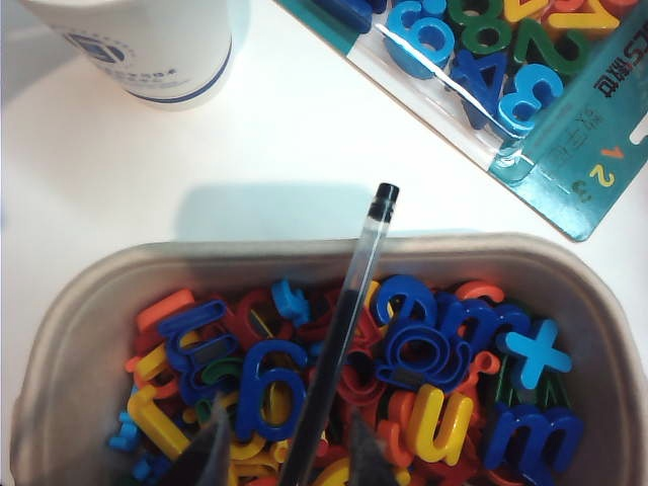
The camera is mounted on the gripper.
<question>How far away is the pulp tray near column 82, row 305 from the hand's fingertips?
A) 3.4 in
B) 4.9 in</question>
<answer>A) 3.4 in</answer>
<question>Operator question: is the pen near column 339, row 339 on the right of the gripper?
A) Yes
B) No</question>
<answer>A) Yes</answer>
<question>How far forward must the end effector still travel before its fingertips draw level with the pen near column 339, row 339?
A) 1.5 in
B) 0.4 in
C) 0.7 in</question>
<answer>A) 1.5 in</answer>
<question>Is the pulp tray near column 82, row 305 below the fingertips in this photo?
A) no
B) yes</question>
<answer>A) no</answer>
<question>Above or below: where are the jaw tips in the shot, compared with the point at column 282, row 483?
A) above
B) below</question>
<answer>A) above</answer>
